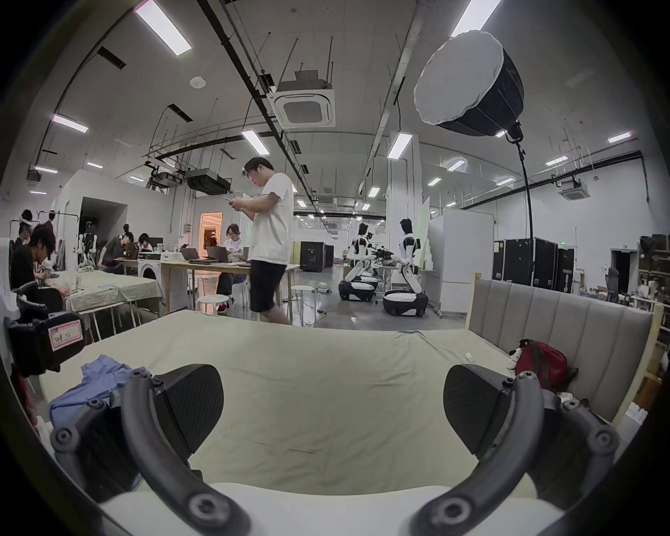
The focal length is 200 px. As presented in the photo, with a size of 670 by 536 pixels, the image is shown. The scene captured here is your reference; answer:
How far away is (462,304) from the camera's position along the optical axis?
9.376 ft

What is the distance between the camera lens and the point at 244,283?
297.2 centimetres

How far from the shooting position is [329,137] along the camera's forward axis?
593.7 centimetres

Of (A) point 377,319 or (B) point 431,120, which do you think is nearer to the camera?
(B) point 431,120

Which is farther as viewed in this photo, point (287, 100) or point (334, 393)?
point (287, 100)

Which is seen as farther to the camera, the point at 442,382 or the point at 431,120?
the point at 431,120

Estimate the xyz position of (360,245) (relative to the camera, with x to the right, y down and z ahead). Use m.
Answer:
(0.486, -0.437, 3.776)

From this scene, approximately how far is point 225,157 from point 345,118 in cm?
522.5

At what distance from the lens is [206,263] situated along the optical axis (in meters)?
1.933

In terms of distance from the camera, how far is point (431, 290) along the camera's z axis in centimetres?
332.2

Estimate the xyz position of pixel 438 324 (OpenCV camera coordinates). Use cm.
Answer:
(146.7, 80.1, 250.5)

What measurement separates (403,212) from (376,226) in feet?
7.906

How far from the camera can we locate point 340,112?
452.9cm

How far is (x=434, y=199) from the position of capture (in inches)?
291.99

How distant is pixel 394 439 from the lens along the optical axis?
356 mm

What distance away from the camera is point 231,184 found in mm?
6881

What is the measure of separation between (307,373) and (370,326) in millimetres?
1961

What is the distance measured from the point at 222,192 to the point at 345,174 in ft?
16.691

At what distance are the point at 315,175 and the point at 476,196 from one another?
7184mm

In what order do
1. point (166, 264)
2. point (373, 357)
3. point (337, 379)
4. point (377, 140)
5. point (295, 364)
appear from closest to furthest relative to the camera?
point (337, 379), point (295, 364), point (373, 357), point (166, 264), point (377, 140)

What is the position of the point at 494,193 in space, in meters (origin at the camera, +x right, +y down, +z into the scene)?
(6.423, -3.029, 5.949)

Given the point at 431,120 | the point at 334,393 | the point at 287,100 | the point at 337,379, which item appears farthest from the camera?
the point at 287,100

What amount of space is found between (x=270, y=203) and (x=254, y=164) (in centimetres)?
44.2
